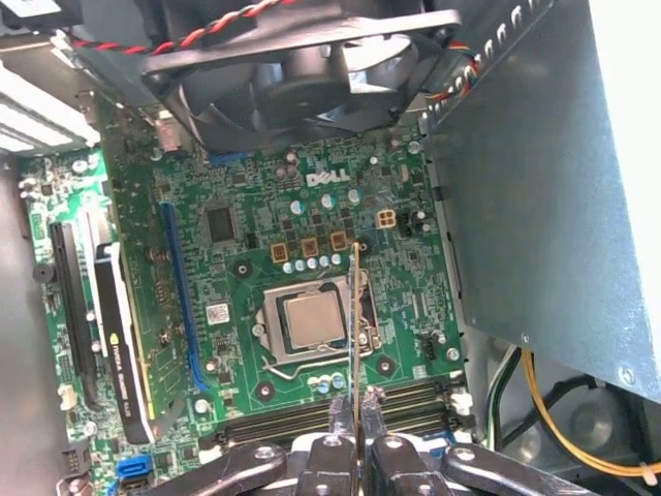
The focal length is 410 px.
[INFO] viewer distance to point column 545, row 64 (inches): 6
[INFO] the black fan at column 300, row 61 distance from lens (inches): 5
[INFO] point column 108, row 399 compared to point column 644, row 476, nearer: point column 644, row 476
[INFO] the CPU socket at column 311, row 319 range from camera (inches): 10
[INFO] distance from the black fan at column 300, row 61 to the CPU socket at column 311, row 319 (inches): 6
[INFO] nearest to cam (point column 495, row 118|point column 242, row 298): point column 495, row 118
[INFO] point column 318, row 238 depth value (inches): 10
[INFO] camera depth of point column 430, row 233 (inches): 10
